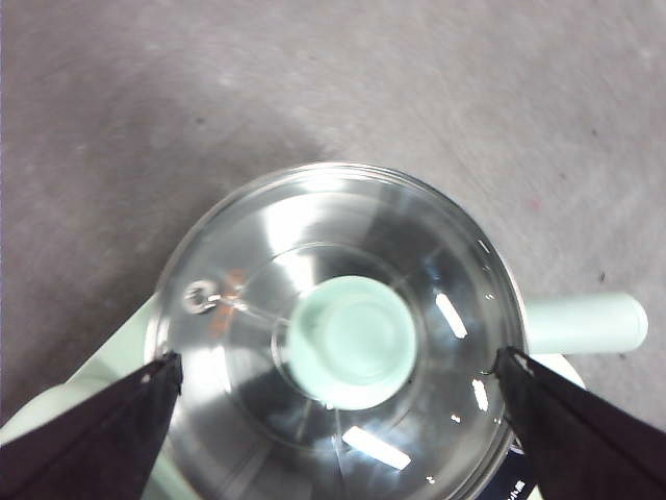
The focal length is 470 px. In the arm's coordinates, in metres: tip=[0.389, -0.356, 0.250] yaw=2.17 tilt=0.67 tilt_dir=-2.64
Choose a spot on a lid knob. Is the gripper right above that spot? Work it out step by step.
Lid knob: at (351, 342)
Where the gripper would land: (337, 371)
Gap right in the image: about 0.005 m
Gap up in the image: about 0.009 m
Image right, in the arm's axes = (cos(yaw), sin(yaw)) = (cos(2.17), sin(2.17)) = (-0.564, 0.826)
Image up, in the arm's axes = (-sin(yaw), cos(yaw)) = (-0.826, -0.564)
Move = gap right * image right + gap up * image up = 0.005 * (-0.564, 0.826) + 0.009 * (-0.826, -0.564) = (-0.010, -0.001) m
New position = tip + move = (0.389, -0.356) + (-0.010, -0.001) = (0.379, -0.357) m
Distance to move = sqrt((-0.010)^2 + (-0.001)^2) = 0.010 m
Lined up (within 0.02 m)? 0.010 < 0.02, so yes
